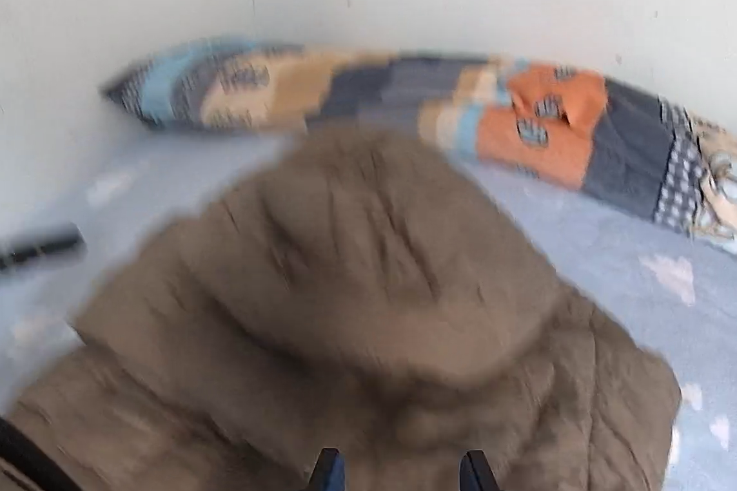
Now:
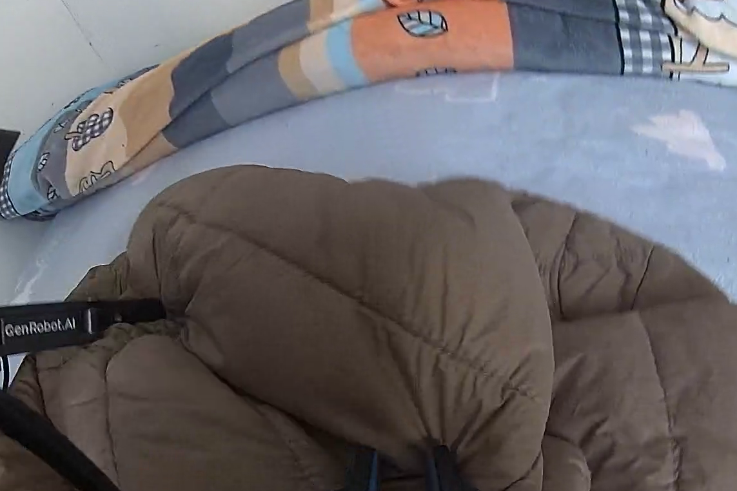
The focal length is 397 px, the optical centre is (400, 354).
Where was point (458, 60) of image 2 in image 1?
[543, 168]
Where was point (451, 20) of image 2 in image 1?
[551, 138]
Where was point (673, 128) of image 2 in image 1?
[667, 267]
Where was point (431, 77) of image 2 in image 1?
[520, 172]
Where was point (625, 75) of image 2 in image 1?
[654, 221]
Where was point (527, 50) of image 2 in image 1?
[593, 180]
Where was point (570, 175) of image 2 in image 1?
[586, 271]
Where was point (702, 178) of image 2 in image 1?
[671, 302]
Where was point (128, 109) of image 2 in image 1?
[284, 80]
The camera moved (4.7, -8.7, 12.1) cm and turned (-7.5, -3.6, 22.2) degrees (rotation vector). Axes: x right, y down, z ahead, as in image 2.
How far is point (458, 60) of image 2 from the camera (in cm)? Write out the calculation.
Match in image 1: (543, 168)
Lens distortion: too large to triangulate
Depth by eye: about 32.9 cm
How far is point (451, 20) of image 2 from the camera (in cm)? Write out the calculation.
Match in image 1: (551, 138)
Lens distortion: too large to triangulate
Depth by eye: about 29.4 cm
